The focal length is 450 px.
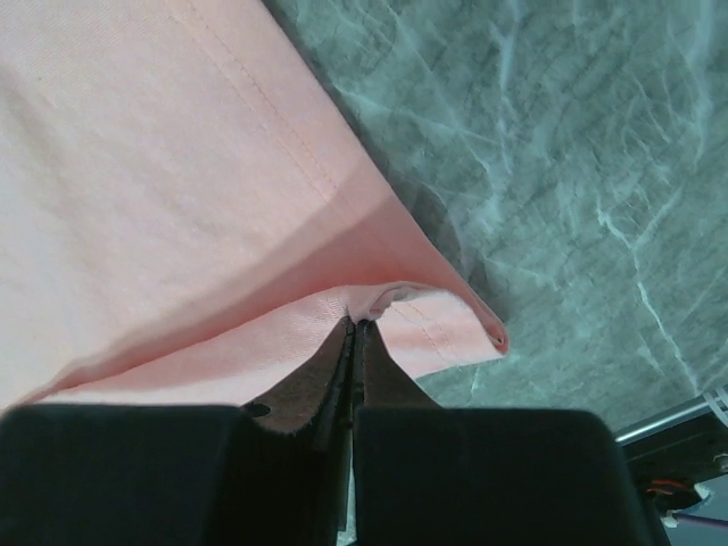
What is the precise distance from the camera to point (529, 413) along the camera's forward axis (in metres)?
0.033

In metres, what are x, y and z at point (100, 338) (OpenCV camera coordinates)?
(-0.143, 0.035, 0.232)

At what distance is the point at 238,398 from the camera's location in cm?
24.5

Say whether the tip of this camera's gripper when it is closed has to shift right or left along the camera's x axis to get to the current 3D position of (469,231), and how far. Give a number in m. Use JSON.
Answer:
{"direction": "right", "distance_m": 0.044}

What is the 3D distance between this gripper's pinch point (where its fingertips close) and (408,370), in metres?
0.083

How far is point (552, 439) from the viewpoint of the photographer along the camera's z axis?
0.032 m

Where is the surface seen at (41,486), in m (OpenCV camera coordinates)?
(-0.023, 0.015, 0.030)

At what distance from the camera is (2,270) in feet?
0.657

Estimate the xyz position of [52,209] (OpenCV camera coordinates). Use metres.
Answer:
(-0.128, -0.024, 0.177)

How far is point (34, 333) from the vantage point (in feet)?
0.759

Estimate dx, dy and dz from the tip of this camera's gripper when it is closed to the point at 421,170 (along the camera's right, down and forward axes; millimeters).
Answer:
(23, -55, 12)

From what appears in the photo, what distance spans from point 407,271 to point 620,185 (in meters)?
0.087

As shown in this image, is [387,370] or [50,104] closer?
[387,370]

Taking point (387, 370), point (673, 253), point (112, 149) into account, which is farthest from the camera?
point (673, 253)

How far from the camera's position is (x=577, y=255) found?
0.187m

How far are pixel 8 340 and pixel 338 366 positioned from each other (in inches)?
9.12

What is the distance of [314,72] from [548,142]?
0.269ft

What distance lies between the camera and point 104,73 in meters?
0.140

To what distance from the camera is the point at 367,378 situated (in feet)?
0.301

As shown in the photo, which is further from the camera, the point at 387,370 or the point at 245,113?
the point at 245,113

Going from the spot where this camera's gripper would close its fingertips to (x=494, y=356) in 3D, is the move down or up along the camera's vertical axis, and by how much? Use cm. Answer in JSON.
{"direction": "down", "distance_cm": 2.2}

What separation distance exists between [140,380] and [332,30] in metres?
0.206

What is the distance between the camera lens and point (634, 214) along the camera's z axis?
0.172 meters

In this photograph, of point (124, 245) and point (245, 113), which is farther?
point (124, 245)

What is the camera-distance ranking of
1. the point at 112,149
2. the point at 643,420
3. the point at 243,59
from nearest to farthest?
1. the point at 243,59
2. the point at 112,149
3. the point at 643,420

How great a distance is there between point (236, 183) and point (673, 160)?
15.8 centimetres

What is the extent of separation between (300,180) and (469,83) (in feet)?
0.219
